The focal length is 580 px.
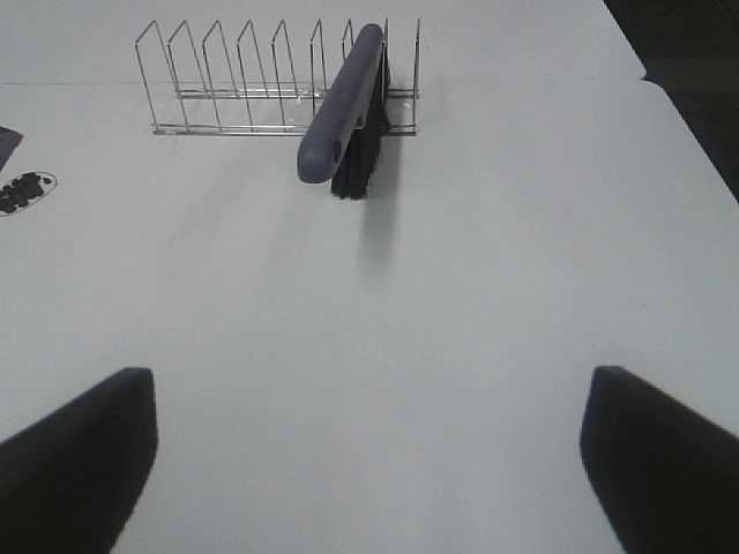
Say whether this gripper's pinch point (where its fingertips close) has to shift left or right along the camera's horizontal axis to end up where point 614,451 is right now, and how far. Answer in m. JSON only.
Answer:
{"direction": "right", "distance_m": 0.045}

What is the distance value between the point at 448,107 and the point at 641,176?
23.1 cm

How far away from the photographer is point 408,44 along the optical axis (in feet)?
2.674

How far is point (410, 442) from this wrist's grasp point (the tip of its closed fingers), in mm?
290

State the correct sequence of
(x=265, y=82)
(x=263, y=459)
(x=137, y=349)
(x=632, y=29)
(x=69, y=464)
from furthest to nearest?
(x=632, y=29) → (x=265, y=82) → (x=137, y=349) → (x=263, y=459) → (x=69, y=464)

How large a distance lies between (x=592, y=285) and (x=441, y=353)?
0.149 meters

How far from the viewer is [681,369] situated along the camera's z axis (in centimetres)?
42.9

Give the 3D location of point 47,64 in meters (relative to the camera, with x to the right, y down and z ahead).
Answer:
(-0.438, -0.265, 0.794)

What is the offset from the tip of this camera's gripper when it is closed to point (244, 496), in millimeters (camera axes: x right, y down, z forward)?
(-80, 121, 250)

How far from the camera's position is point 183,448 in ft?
1.296

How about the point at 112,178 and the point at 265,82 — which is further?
the point at 265,82

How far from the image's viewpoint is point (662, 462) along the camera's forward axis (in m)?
0.094

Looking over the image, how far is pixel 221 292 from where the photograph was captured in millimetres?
494

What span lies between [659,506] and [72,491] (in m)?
0.092

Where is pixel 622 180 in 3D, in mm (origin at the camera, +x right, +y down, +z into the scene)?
(256, -79, 589)

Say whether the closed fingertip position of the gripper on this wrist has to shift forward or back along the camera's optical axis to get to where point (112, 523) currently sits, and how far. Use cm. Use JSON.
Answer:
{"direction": "back", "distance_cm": 2.0}

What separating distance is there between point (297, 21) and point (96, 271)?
0.533 metres

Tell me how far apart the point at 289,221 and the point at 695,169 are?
1.370 ft

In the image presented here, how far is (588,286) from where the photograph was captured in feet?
1.603

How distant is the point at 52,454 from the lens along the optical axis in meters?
0.084

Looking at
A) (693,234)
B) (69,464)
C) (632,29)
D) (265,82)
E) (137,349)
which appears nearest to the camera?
(69,464)

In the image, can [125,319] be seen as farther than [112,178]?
No

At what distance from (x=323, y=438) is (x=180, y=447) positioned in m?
0.097

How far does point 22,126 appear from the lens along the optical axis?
0.686 meters

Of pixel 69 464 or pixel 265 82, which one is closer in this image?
pixel 69 464

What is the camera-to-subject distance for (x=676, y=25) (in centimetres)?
265.7

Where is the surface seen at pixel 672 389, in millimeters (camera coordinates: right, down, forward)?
(216, 94, 418)
